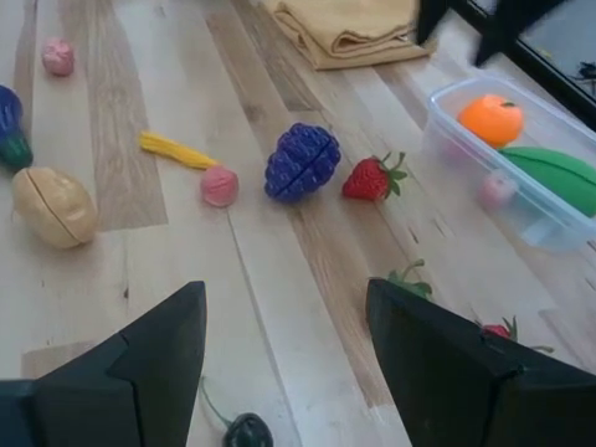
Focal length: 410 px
- To grab the orange fruit at (491, 121), should the operator jog the gripper to the right or left, as seen in the camera image? Answer in JSON.
- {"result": "right"}
- To push the orange fruit at (491, 121) toward the gripper, which side of it should your hand go on, left or right, as seen from the camera? Answer in JSON.
- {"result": "right"}
